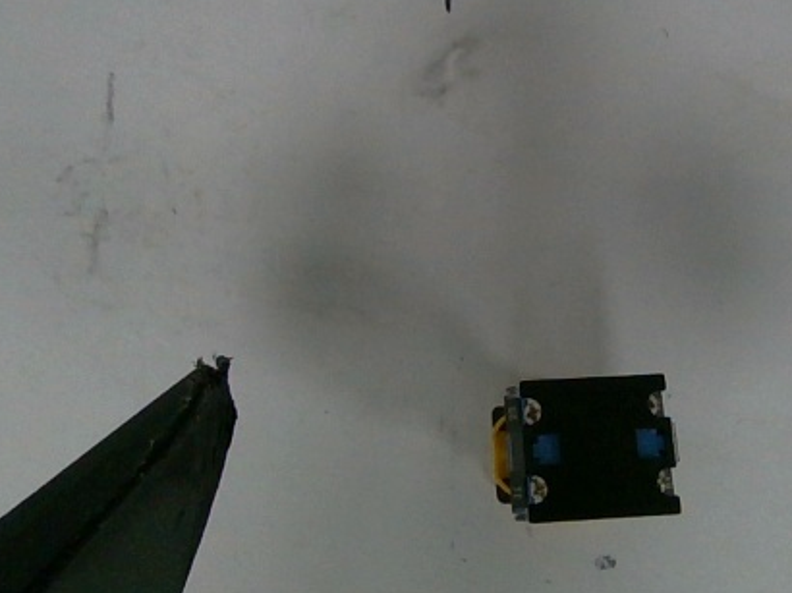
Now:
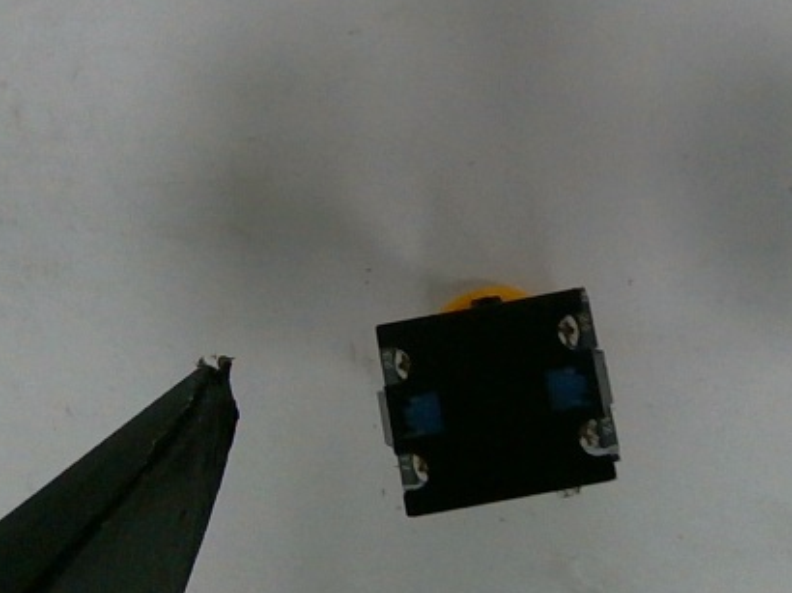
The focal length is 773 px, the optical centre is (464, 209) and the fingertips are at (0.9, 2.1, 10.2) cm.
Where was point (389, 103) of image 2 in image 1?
[492, 228]
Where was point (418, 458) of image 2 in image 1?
[540, 480]
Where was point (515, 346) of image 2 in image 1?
[616, 408]
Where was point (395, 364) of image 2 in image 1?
[526, 411]
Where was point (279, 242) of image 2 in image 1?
[392, 326]
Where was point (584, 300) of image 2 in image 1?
[664, 383]
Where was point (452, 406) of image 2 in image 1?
[568, 446]
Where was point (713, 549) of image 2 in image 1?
out of view
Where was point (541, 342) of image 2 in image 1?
[635, 408]
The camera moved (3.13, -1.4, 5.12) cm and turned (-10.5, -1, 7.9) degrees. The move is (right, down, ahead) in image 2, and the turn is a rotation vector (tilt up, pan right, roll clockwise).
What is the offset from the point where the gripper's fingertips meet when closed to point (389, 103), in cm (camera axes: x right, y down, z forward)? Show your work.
Match in image 1: (492, 228)
Lens distortion: small
Without the rotation = (492, 228) rotated by (10.5, 1, -7.9) degrees = (498, 81)
Parallax in x = 498 - 389 = 109 px
Pixels from centre = 498 - 464 = 34 px
Depth = (focal length * move right - pixels from centre * move ahead) / parallax = (773 * 3.13 - 34 * 5.12) / 109 = (2419.49 - 174.08) / 109 = 2245.41 / 109 = 20.6 cm
Right of the camera = (x - centre x) * depth / focal length = (389 - 464) * 20.6 / 773 = -2.0 cm
Down from the camera = (y - centre y) * depth / focal length = (103 - 209) * 20.6 / 773 = -2.8 cm
Offset = (right, down, depth) - fingertips = (-2.0, -2.8, 20.6) - (0.9, 2.1, 10.2) = (-2.9, -4.9, 10.4) cm
Between the fingers? no
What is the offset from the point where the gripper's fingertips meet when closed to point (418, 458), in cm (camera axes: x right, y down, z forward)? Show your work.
Match in image 1: (540, 480)
Lens distortion: small
Without the rotation = (540, 480) rotated by (10.5, 1, -7.9) degrees = (576, 317)
Parallax in x = 576 - 418 = 158 px
Pixels from centre = 576 - 464 = 112 px
Depth = (focal length * move right - pixels from centre * move ahead) / parallax = (773 * 3.13 - 112 * 5.12) / 158 = (2419.49 - 573.44) / 158 = 1846.05 / 158 = 11.7 cm
Right of the camera = (x - centre x) * depth / focal length = (418 - 464) * 11.7 / 773 = -0.7 cm
Down from the camera = (y - centre y) * depth / focal length = (458 - 209) * 11.7 / 773 = 3.8 cm
Offset = (right, down, depth) - fingertips = (-0.7, 3.8, 11.7) - (0.9, 2.1, 10.2) = (-1.6, 1.7, 1.5) cm
Between the fingers? no
